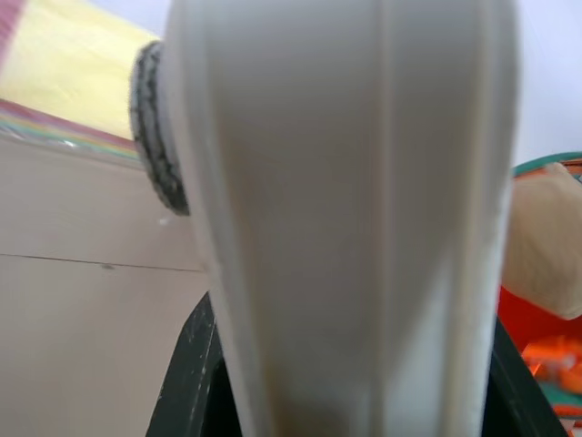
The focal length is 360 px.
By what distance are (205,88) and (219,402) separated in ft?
0.17

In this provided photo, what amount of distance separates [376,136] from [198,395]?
5.1 cm

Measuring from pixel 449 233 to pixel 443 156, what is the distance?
0.01 m

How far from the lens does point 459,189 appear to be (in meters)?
0.06

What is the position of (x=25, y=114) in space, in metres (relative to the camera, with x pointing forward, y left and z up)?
(0.298, 0.224, 0.089)

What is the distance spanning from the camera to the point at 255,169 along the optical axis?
0.201 ft

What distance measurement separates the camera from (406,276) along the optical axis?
0.214ft

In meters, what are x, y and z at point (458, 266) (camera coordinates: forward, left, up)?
(0.065, -0.030, -0.008)

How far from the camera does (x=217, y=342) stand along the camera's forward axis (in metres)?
0.07

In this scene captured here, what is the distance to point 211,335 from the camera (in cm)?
6.7

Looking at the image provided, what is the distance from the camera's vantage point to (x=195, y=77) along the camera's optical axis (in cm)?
5.8

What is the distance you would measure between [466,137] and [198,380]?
0.198 ft

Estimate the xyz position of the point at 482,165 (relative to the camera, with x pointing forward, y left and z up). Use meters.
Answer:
(0.060, -0.032, 0.009)

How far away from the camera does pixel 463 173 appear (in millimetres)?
61

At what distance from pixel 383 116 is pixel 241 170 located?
0.083 feet

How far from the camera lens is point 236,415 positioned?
0.214 ft

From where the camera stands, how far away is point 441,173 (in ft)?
0.20

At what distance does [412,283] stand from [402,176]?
0.065ft
